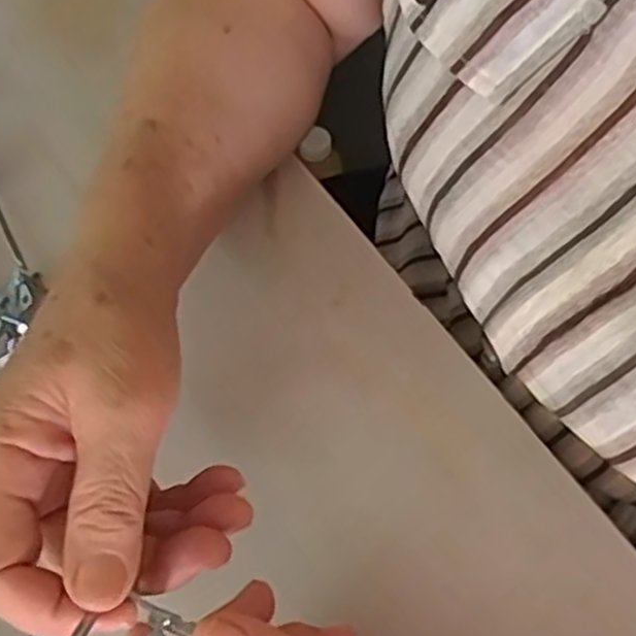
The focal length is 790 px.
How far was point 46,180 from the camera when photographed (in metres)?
0.426

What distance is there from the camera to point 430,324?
1.288ft

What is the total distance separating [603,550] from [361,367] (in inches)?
5.43

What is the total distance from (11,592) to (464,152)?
21.4 cm

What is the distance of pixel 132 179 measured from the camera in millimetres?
318

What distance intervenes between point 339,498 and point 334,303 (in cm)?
9.6

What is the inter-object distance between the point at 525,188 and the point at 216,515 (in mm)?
160

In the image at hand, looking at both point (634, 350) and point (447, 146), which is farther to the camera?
point (447, 146)

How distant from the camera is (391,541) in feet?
1.137

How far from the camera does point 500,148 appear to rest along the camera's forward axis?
28.4 centimetres

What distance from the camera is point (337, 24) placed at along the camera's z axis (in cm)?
42.3

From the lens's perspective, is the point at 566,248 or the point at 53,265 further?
the point at 53,265

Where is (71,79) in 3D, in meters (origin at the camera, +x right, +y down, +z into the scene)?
(-0.138, -0.132, 0.451)

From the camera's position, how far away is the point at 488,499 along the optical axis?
360 mm

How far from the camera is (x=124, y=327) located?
267mm

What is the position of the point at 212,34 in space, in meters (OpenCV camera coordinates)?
(-0.048, -0.126, 0.367)

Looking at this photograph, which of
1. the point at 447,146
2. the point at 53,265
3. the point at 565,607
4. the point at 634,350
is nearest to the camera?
the point at 634,350

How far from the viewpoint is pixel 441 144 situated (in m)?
0.298

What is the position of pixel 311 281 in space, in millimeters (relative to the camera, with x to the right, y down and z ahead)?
(-4, -17, 393)

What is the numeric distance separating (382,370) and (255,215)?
0.333 ft

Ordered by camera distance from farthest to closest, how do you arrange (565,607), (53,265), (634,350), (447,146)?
(53,265) > (565,607) > (447,146) > (634,350)

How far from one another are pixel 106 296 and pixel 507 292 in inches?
5.68
